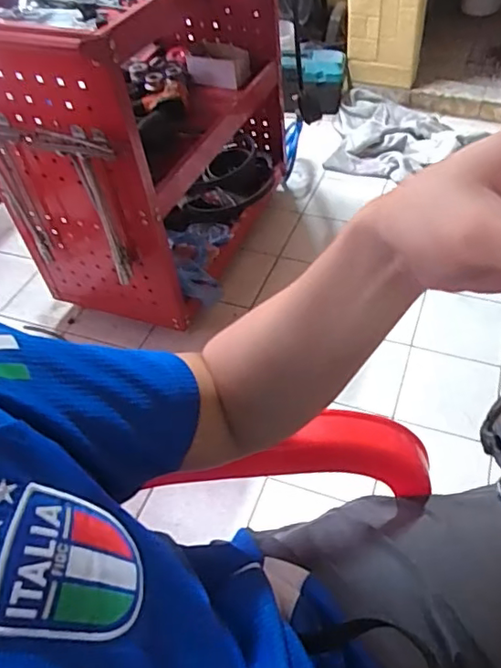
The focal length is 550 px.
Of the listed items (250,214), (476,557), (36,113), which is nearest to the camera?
(476,557)

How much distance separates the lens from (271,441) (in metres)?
0.426

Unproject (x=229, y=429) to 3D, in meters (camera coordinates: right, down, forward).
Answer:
(-0.014, 0.070, 0.425)

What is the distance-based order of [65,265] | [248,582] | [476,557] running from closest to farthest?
[248,582], [476,557], [65,265]

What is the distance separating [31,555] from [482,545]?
0.372 m

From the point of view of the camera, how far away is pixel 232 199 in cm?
147.0

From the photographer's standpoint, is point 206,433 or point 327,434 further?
point 327,434

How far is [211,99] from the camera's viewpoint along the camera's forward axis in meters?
1.304

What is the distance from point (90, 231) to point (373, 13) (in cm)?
120.9

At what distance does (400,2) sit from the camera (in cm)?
159.2

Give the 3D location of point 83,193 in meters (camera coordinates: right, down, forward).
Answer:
(-0.298, -0.259, 1.022)

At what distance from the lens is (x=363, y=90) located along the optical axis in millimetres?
1820

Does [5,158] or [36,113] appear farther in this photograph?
[5,158]

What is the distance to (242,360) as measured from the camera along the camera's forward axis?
1.260ft

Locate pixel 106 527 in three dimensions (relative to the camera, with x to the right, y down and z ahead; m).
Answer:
(-0.068, 0.092, 0.285)

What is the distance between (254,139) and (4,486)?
1407 millimetres

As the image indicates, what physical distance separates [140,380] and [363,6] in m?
1.742

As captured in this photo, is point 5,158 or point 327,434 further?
point 5,158

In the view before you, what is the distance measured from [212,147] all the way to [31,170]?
37.3 centimetres

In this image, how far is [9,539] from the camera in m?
0.244

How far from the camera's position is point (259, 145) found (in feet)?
4.992

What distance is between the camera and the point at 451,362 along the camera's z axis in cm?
119.5

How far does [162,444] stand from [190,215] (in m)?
1.129
